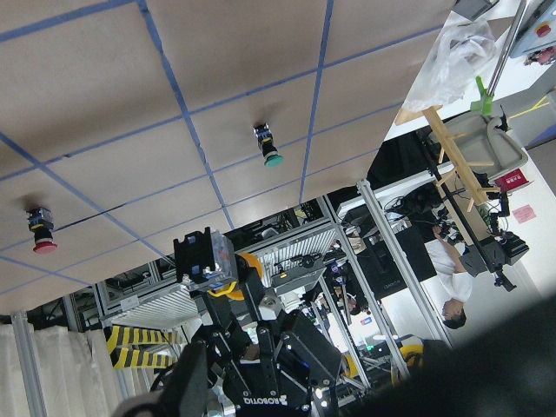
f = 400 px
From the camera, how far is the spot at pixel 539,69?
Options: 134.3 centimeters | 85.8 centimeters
134.3 centimeters

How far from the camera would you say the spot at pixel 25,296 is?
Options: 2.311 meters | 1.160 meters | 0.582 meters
1.160 meters

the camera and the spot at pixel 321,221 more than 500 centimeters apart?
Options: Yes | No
No

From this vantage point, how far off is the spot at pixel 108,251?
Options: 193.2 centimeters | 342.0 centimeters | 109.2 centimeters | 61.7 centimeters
109.2 centimeters

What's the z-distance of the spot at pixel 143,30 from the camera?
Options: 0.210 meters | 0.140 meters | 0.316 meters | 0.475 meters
0.475 meters

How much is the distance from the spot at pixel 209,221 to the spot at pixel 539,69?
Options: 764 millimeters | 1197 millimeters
1197 millimeters

